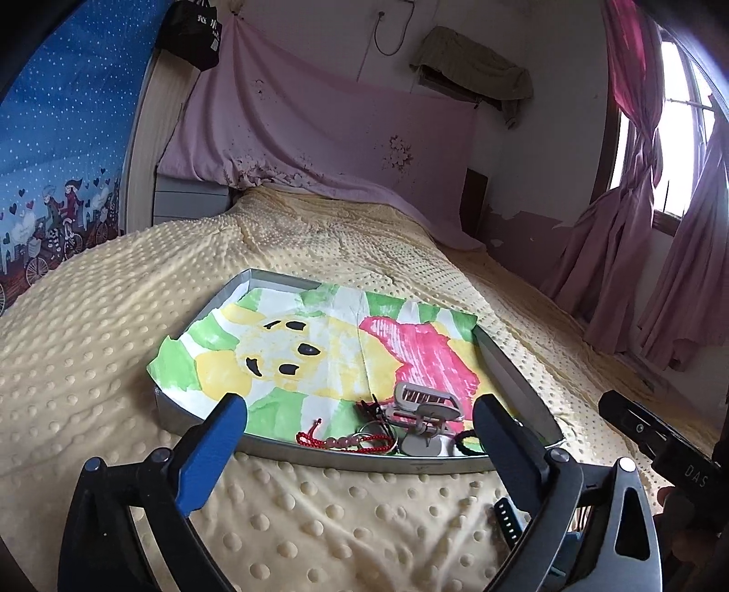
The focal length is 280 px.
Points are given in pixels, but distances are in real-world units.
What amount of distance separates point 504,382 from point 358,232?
75.4 centimetres

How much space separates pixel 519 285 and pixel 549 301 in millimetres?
164

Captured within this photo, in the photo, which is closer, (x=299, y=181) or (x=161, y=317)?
(x=161, y=317)

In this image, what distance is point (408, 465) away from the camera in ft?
0.535

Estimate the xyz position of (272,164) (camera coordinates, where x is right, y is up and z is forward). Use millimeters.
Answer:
(-415, 729, 1143)

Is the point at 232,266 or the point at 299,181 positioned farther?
the point at 299,181

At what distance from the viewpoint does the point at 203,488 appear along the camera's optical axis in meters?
0.065

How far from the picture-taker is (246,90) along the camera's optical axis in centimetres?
104.7

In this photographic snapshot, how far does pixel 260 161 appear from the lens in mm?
1120

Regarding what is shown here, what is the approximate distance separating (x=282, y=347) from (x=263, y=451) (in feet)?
0.434

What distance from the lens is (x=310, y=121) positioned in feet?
4.124

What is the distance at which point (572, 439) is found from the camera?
0.247 m

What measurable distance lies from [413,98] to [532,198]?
3.073ft

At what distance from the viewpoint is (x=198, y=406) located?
0.544ft

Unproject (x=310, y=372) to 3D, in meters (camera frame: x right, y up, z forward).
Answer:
(-0.045, -0.050, 0.247)

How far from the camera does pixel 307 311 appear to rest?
1.140 feet

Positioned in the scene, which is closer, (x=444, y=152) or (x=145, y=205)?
(x=145, y=205)

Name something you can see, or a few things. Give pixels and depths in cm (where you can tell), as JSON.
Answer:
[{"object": "yellow dotted blanket", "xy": [113, 364]}, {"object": "shallow silver tray", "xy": [364, 460], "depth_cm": 15.6}, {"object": "dark strap", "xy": [508, 524], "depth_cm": 13.8}, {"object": "red bead bracelet", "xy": [310, 441]}]
